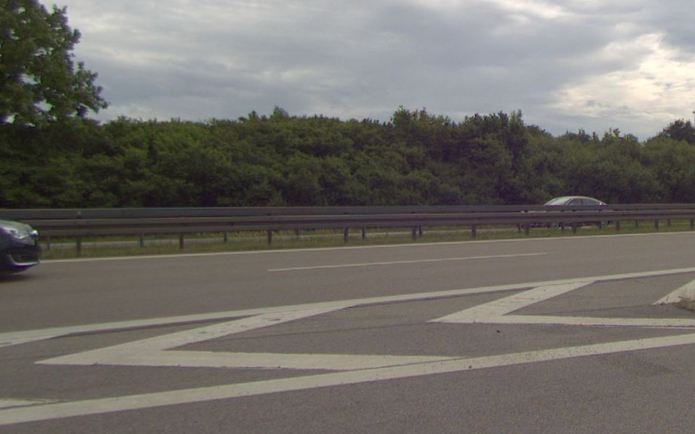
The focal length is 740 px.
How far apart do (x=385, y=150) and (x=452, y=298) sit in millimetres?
34014

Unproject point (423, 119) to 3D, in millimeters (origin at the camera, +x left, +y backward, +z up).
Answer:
(-4875, -46660, 5941)

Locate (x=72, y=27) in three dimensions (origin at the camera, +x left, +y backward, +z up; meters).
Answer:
(12.83, -38.33, 8.79)

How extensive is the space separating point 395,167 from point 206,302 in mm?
33407

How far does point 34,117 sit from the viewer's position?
3383 centimetres

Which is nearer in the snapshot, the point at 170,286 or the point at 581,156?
the point at 170,286

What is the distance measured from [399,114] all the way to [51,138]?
20.3 m

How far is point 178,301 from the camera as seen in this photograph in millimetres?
8944

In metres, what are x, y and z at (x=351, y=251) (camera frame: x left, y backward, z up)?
(-0.12, -15.25, -0.66)

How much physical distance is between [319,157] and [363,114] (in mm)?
7391

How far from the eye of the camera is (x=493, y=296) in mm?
8880

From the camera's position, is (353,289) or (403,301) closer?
(403,301)

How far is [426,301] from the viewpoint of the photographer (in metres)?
8.76

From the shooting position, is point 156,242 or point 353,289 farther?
point 156,242

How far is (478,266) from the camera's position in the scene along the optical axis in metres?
12.1

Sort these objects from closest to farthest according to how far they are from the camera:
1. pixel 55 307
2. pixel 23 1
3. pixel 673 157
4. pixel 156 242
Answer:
pixel 55 307
pixel 156 242
pixel 23 1
pixel 673 157

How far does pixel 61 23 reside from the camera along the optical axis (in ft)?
125

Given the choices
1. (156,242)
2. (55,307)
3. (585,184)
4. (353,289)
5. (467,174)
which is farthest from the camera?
(585,184)

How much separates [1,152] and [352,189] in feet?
50.5

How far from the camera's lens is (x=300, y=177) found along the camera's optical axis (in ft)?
123

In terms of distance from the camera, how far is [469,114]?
50.4 meters

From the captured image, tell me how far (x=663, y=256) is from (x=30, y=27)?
30514 mm

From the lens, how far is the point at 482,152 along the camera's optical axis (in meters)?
46.7
